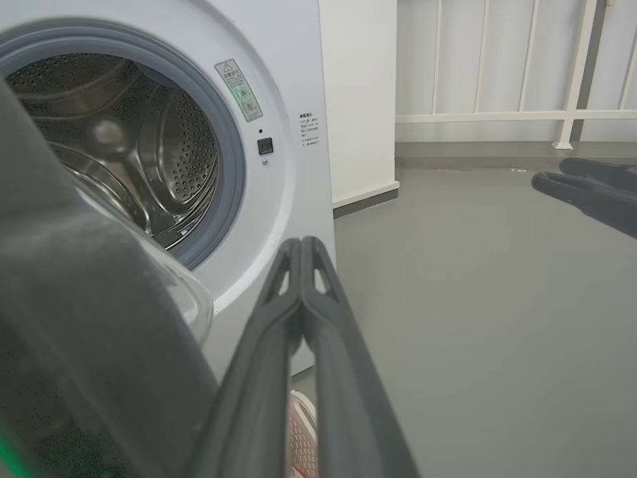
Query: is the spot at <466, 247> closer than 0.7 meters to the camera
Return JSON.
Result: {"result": false}
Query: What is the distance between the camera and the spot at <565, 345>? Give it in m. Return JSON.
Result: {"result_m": 0.72}
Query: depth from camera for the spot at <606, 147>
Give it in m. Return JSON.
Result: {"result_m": 1.46}
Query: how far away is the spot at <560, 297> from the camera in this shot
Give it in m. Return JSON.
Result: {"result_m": 0.84}
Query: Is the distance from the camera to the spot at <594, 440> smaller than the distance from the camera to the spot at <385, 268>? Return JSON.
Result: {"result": true}
